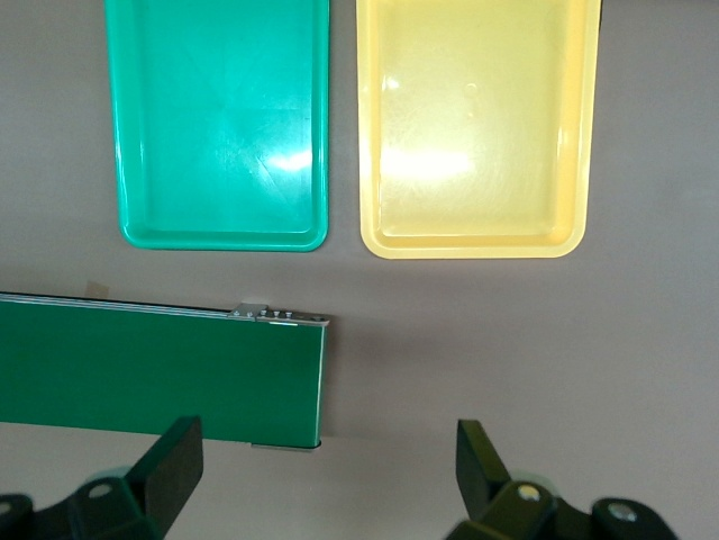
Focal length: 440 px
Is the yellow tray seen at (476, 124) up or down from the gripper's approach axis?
up
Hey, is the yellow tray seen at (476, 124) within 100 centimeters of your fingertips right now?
yes
